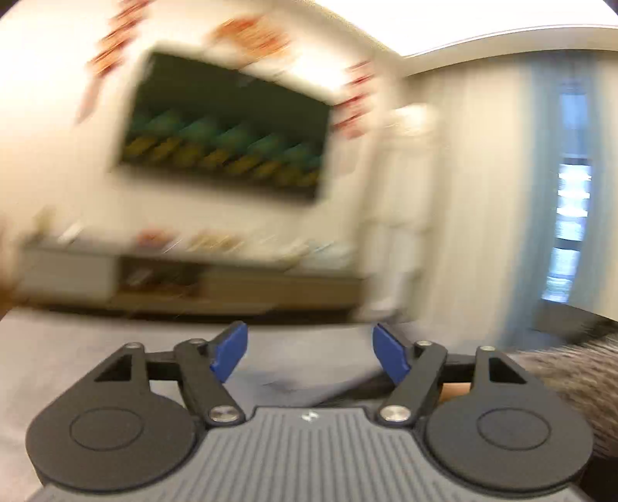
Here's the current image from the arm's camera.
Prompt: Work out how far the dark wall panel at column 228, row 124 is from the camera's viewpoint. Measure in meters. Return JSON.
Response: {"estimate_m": 1.57}

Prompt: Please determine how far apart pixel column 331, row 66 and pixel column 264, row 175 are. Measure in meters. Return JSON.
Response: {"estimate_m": 1.04}

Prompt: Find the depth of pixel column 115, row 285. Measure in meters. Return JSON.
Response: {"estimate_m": 1.26}

